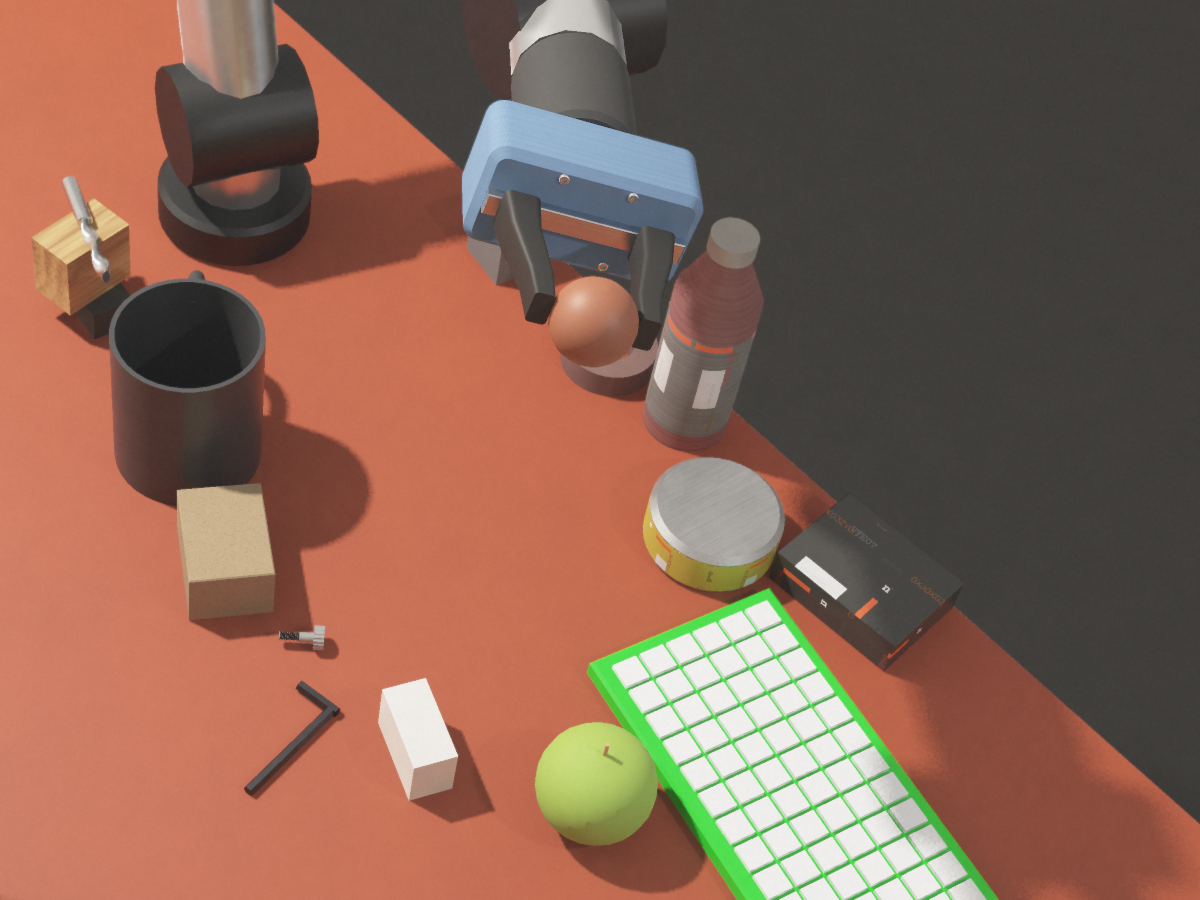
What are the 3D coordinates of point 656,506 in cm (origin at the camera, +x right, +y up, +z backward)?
(3.5, -3.5, -128.6)

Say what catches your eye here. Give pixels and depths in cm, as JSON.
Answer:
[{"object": "mug", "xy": [186, 353], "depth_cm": 129.6}, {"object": "block", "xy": [417, 739], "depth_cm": 115.5}]

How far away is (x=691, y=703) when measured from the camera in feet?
4.00

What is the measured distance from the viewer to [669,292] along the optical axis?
2731 millimetres

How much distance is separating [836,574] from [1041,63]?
205.4cm

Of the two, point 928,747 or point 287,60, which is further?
point 287,60

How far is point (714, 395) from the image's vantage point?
4.336ft

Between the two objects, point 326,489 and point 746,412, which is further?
point 746,412

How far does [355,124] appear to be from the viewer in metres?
1.51

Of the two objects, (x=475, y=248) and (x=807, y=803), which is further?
(x=475, y=248)

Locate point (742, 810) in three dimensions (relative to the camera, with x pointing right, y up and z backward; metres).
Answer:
(0.080, -0.204, -1.181)

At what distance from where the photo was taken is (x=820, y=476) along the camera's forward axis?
2.57 meters

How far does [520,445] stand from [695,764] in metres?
0.26

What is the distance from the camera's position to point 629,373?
4.506ft

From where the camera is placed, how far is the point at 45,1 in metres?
1.55

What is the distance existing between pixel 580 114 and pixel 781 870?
438mm

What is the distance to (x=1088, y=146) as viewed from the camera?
9.999ft

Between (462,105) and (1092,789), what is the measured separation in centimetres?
185.7
